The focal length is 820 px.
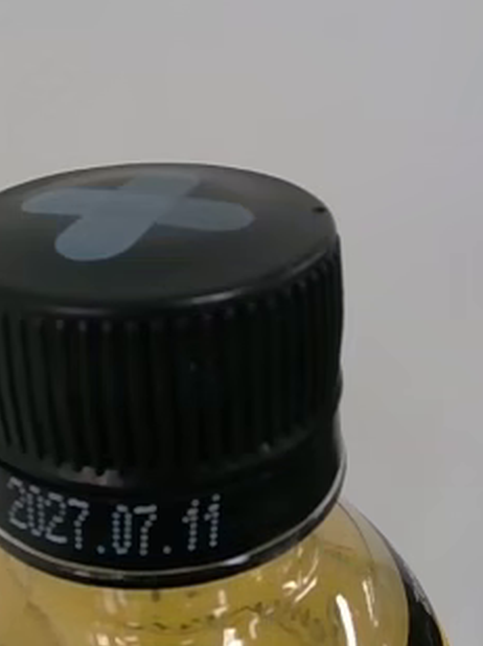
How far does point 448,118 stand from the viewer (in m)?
0.292

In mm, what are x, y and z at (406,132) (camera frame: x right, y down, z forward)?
(54, -62, 278)

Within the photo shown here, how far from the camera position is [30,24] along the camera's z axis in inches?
6.65

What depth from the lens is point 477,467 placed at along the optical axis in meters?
0.440

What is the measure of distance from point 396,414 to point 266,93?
17.1 centimetres

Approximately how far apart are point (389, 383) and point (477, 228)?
0.070 m

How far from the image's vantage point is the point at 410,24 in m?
0.258

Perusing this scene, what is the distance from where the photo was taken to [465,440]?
0.414 meters

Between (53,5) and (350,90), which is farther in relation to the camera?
(350,90)

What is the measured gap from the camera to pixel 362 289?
0.968 feet

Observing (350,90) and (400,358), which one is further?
(400,358)

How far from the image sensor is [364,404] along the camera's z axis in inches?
12.89

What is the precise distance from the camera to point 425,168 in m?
0.294

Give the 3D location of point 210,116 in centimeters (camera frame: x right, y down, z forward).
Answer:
(-0.8, -5.2, 21.3)

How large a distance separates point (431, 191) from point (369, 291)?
0.042 metres

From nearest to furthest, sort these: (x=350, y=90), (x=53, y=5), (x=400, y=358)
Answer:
(x=53, y=5), (x=350, y=90), (x=400, y=358)

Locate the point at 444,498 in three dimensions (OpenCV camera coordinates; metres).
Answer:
(0.104, 0.091, 0.424)

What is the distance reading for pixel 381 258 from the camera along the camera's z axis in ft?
0.972

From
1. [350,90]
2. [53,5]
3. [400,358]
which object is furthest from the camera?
[400,358]

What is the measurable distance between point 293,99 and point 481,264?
15.1cm

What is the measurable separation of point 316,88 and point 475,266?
5.53 inches
